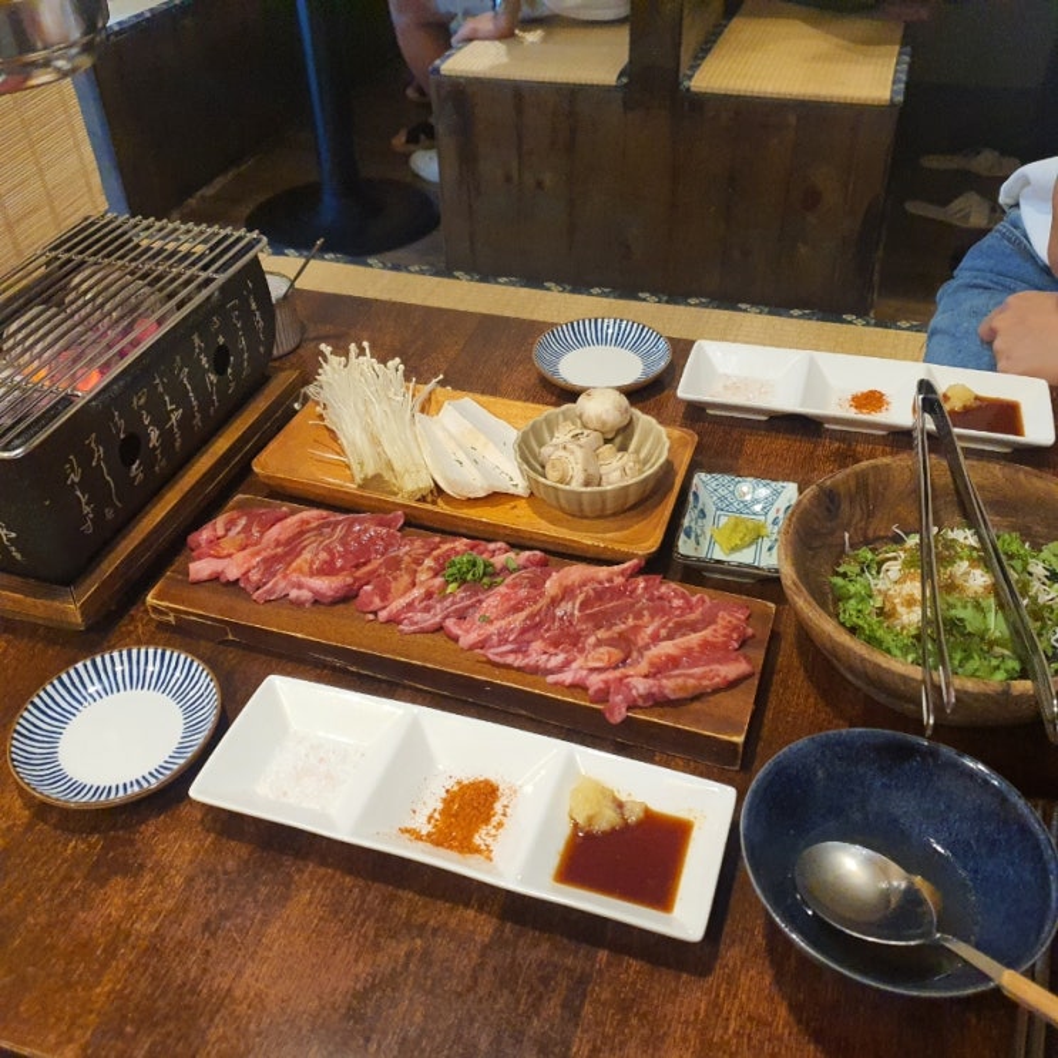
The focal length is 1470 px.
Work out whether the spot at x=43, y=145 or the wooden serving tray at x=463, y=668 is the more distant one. the spot at x=43, y=145
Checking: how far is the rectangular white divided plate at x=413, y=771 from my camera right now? 0.752 meters
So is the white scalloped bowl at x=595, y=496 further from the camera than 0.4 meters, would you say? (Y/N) Y
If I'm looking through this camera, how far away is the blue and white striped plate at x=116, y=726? 0.780 meters
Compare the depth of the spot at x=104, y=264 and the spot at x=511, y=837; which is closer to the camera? the spot at x=511, y=837
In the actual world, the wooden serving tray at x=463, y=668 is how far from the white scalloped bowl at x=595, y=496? 0.141 meters
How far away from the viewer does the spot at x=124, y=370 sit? 0.838 meters
